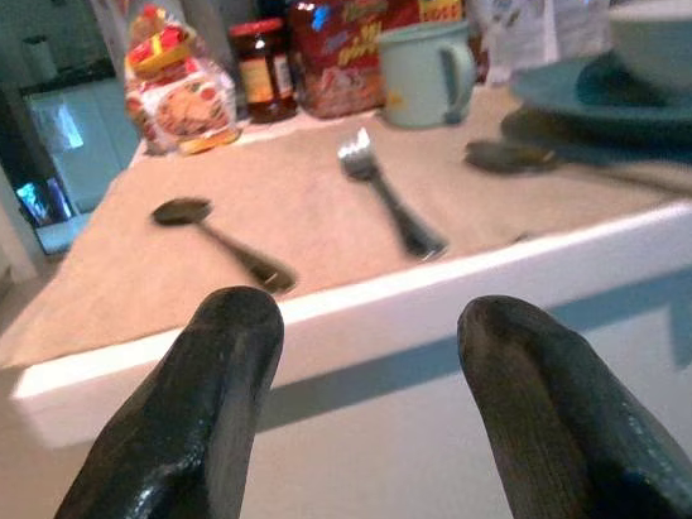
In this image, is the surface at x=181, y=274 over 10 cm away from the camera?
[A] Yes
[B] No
[A] Yes
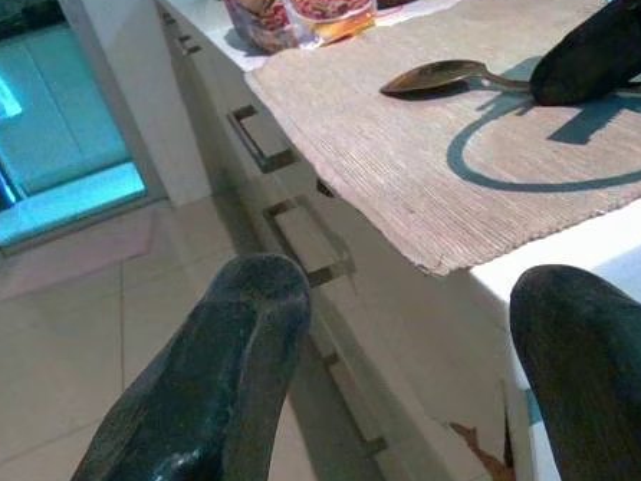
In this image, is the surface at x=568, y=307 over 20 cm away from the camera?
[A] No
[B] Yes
[A] No
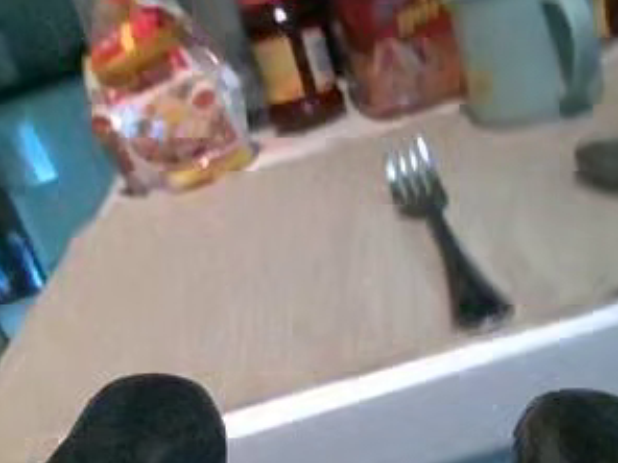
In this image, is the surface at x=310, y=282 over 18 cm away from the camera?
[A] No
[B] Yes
[B] Yes
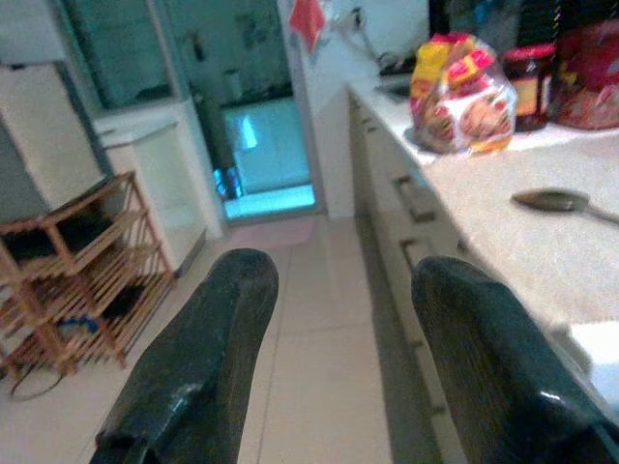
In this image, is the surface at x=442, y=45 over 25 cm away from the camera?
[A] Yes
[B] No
[A] Yes
